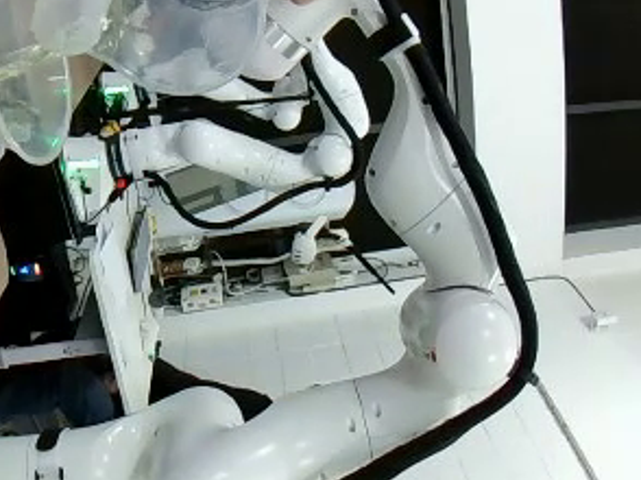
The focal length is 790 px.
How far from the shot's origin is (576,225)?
4866 millimetres

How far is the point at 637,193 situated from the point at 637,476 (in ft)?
7.277

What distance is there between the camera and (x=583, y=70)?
4.413 meters

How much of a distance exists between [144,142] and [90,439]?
45.73 inches

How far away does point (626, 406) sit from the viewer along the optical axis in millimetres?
3574

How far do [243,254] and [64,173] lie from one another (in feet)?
9.842

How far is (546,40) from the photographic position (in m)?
4.260

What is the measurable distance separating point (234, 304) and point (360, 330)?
0.875 metres

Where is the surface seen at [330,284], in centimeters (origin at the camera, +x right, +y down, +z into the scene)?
(6.4, 27.4, 489.8)

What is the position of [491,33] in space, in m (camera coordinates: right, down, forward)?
(0.960, -1.134, 4.210)

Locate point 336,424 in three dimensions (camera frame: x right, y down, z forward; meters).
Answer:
(0.019, 0.190, 0.808)

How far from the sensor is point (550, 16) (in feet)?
13.798

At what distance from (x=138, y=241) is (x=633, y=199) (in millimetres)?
3516

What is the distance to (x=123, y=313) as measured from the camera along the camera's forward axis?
2090 mm

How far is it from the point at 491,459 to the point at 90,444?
287.3 cm

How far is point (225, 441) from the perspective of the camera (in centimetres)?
79.4

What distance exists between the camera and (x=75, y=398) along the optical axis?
7.695 feet

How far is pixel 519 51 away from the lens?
426.9 cm

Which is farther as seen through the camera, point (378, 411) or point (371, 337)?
point (371, 337)
